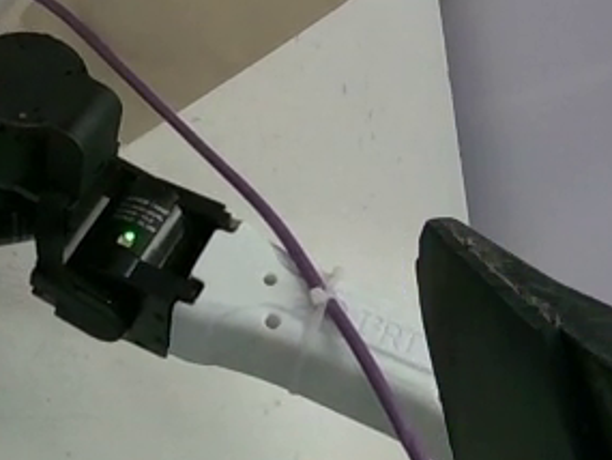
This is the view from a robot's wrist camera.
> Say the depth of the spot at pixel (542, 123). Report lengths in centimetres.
Approximately 101.8 centimetres.
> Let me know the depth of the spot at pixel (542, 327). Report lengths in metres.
0.097 metres from the camera.
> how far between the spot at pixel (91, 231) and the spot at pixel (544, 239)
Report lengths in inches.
The distance is about 27.5 inches.
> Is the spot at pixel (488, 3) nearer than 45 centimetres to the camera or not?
nope
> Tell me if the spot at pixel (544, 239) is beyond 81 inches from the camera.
nope
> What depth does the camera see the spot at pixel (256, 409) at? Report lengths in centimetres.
Maybe 70.6 centimetres.
